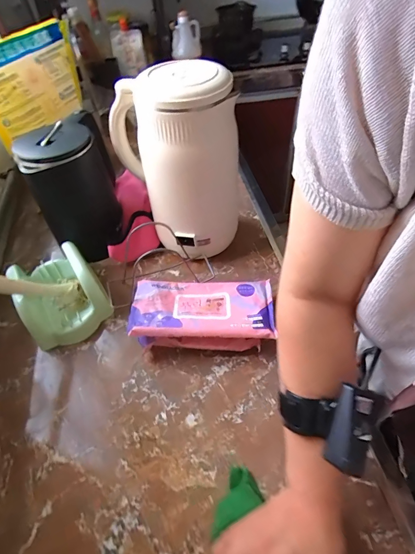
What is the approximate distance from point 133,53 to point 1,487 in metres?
1.202

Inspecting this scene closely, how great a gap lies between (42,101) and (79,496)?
0.682m

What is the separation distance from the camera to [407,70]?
15.6 cm

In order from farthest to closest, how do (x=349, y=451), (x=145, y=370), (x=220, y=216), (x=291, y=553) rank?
(x=220, y=216) → (x=145, y=370) → (x=291, y=553) → (x=349, y=451)

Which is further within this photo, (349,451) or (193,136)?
(193,136)

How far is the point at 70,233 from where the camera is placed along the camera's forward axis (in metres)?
0.659

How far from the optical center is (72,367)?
19.81 inches

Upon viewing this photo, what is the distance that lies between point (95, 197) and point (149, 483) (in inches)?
19.03

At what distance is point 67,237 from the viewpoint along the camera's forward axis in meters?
0.661

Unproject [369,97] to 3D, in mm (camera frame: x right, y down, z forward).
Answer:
(82, -91, 166)

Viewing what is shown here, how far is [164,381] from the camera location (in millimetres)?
478

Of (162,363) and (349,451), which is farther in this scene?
(162,363)

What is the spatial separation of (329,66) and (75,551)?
0.498 meters

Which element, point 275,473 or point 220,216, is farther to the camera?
point 220,216

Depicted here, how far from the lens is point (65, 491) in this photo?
39.8 cm

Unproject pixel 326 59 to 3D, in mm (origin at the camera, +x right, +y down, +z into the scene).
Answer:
(66, -121, 181)

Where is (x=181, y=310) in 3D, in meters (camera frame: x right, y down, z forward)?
(-0.038, 0.049, 0.488)

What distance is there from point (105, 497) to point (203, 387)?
17.1cm

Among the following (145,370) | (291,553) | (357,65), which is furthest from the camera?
(145,370)

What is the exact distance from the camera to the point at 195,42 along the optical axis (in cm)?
104.8

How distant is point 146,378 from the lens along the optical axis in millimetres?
481

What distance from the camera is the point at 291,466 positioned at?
323 mm

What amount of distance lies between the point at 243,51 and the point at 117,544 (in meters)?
1.564
